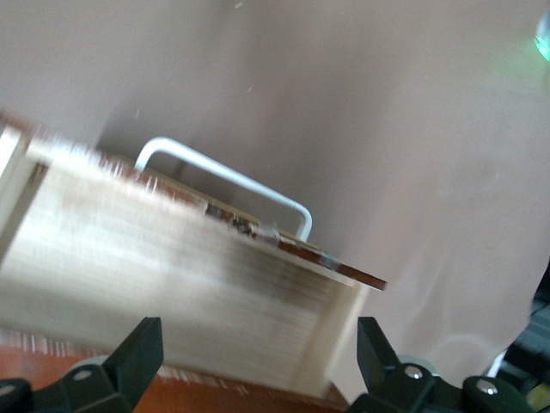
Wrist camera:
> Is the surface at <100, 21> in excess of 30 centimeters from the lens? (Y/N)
Y
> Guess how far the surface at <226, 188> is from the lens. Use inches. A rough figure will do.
18 inches.
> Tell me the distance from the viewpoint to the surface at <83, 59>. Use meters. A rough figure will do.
Roughly 0.38 meters.
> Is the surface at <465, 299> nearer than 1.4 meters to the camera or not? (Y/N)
Y
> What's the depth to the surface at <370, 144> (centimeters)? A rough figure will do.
I'd say 51 centimeters.
